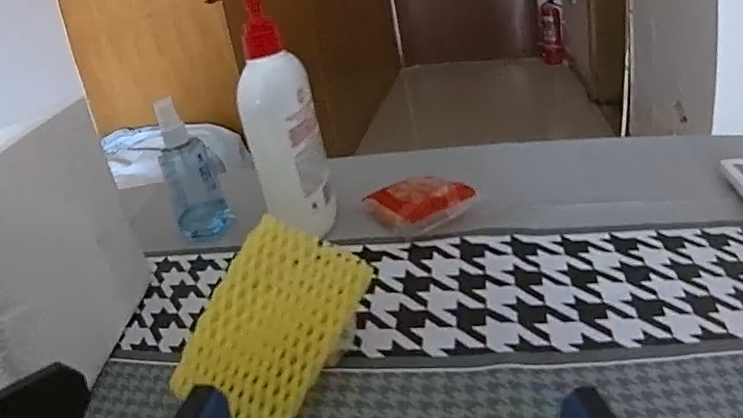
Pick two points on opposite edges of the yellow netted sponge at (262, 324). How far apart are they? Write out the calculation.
Actual size ≈ 6.9 cm
Edge pixels: (212, 296), (326, 360)
Apparent size = sqrt((326 - 212)^2 + (360 - 296)^2) = 131 px
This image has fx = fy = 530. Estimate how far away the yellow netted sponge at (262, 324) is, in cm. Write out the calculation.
Distance = focal length * actual size / apparent size = 530 * 6.9 / 131 = 27.9 cm
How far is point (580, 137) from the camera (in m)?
2.330
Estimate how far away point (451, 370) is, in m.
0.278
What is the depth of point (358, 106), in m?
2.594
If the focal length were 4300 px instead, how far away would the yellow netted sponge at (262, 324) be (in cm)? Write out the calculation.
Distance = focal length * actual size / apparent size = 4300 * 6.9 / 131 = 226.5 cm
